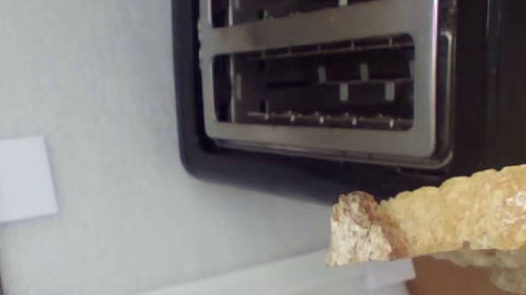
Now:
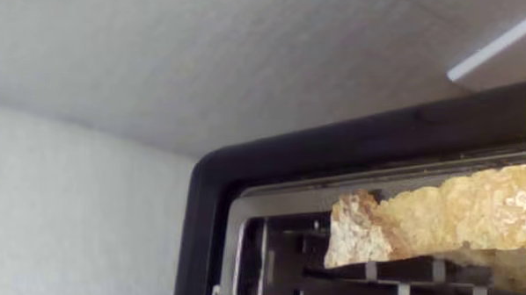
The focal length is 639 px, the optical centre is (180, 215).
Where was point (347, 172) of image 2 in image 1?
out of view
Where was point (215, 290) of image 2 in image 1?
[198, 23]
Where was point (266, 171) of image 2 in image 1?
out of view
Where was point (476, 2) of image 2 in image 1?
out of view
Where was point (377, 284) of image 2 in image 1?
out of view
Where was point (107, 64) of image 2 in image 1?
out of view
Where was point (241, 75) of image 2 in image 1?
out of view
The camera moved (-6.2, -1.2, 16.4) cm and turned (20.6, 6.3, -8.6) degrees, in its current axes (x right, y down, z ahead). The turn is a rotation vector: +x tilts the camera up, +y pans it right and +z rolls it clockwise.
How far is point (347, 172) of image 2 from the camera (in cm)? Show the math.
Same point in image 1: out of view, so can't triangulate
Depth ≈ 38.5 cm
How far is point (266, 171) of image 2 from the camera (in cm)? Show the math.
Same point in image 1: out of view, so can't triangulate
Depth ≈ 42.8 cm
